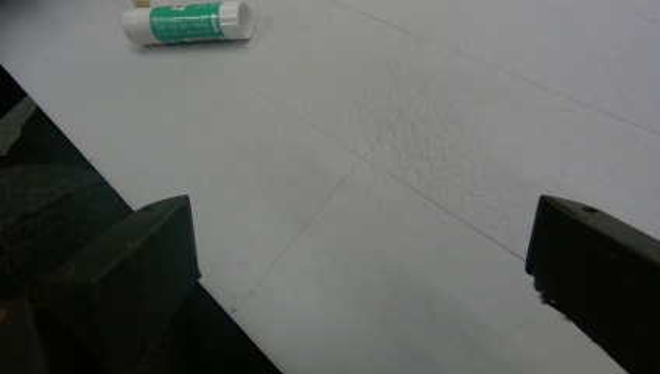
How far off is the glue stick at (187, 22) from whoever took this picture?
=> about 239 millimetres
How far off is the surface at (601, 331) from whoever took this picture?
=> about 70 millimetres
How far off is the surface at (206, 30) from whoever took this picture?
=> about 240 millimetres
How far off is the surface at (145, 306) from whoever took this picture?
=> about 68 millimetres
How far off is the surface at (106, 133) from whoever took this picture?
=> about 241 millimetres
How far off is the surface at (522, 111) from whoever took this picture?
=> about 185 millimetres
